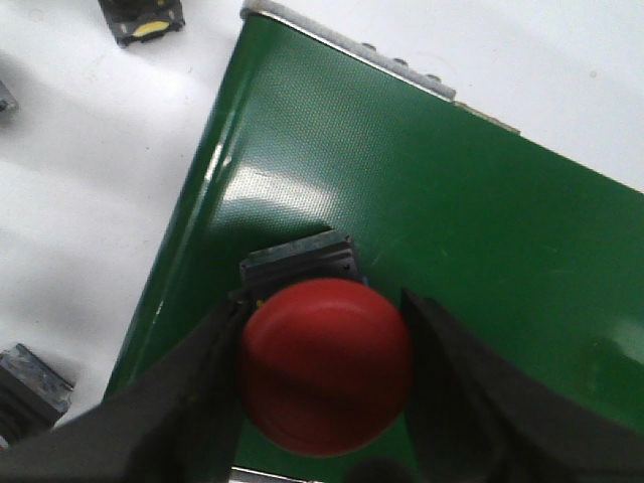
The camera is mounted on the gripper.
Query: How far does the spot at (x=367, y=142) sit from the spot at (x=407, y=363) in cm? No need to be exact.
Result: 9 centimeters
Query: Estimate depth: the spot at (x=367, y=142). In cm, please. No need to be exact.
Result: 18 centimeters
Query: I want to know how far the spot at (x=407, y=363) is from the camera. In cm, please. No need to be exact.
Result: 11 centimeters
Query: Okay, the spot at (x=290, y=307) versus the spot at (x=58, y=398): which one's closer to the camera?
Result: the spot at (x=290, y=307)
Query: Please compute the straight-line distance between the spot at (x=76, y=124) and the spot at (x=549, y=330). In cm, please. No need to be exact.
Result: 22 centimeters
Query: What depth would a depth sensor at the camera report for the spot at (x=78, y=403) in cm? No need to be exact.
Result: 23 centimeters
